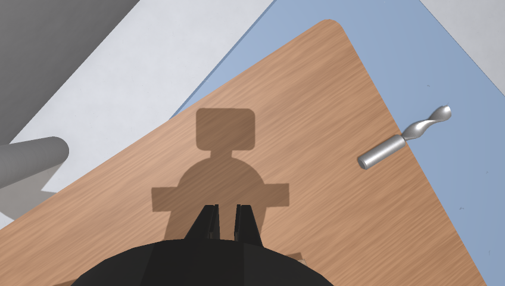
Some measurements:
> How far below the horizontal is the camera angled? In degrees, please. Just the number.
78
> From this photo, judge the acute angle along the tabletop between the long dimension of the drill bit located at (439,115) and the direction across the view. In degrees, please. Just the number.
29
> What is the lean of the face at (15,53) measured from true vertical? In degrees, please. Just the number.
0
